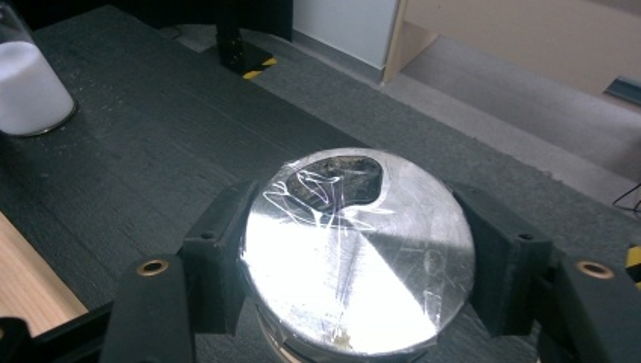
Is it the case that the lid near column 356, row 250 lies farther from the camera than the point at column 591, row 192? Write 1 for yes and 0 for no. 0
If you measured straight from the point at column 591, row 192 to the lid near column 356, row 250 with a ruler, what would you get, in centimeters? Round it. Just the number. 182
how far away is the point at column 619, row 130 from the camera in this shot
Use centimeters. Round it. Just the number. 171
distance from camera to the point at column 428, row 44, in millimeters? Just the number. 2087
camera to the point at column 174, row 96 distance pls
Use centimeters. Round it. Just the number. 39
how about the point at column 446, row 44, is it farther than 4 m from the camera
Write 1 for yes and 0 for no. 0
